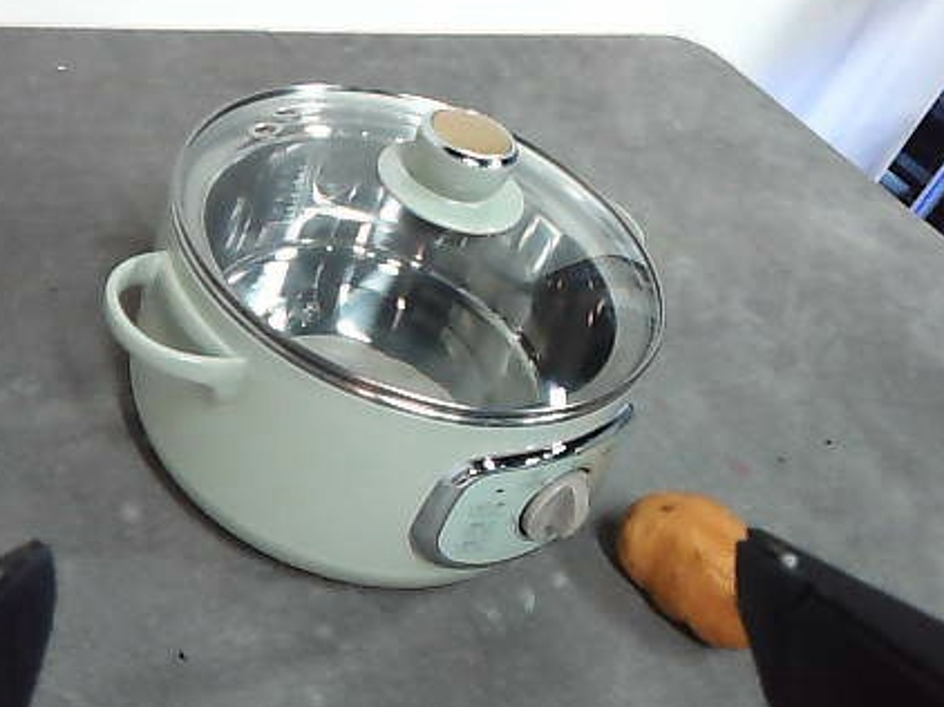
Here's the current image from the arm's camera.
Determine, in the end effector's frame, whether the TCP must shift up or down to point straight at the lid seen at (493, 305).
down
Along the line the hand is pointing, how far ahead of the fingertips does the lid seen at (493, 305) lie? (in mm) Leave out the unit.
428
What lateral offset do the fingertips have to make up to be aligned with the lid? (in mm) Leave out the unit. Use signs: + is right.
+54
